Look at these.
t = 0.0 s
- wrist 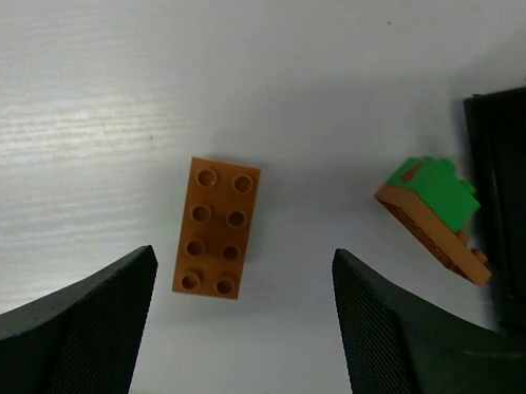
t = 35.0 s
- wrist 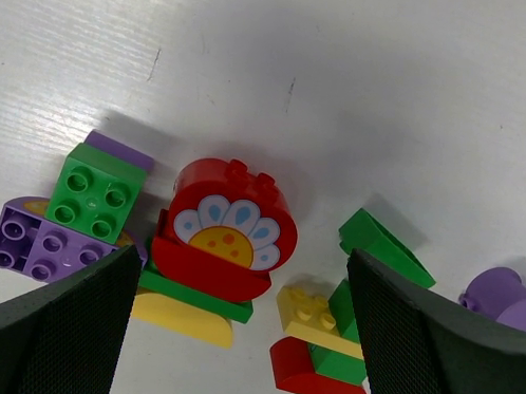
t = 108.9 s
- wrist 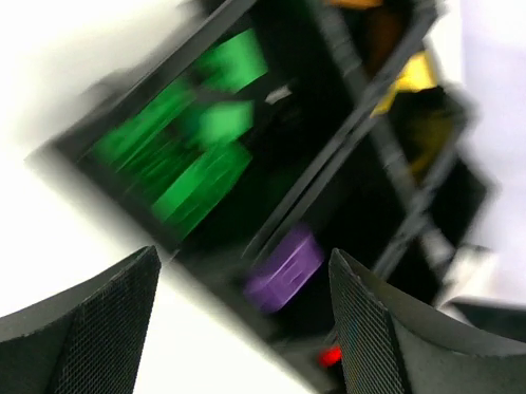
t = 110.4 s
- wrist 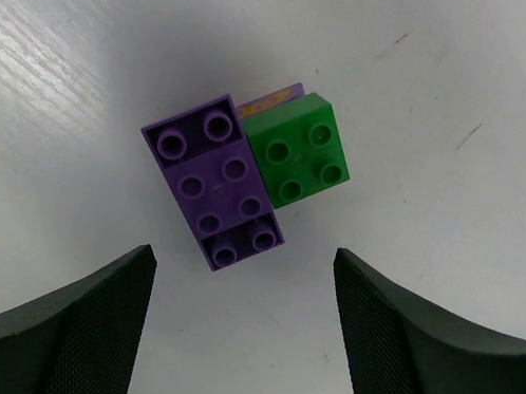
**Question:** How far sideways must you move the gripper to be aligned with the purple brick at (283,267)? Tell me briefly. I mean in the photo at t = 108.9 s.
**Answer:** Probably 2.5 centimeters right.

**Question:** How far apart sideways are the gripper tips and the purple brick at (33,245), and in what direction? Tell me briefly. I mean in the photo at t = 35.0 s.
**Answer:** That's 9.3 centimeters left.

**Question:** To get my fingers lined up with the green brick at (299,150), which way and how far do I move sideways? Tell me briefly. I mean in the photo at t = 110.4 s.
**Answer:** Maybe 2.0 centimeters right.

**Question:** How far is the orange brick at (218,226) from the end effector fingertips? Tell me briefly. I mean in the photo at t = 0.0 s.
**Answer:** The orange brick at (218,226) is 4.1 centimeters away.

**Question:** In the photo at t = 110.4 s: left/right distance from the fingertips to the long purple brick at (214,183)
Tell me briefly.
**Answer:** Just about 1.0 centimeters left.

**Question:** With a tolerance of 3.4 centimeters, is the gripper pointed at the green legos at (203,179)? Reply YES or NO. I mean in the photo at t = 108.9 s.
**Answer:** NO.

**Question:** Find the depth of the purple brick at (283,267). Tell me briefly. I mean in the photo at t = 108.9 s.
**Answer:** Maybe 32.7 centimeters.

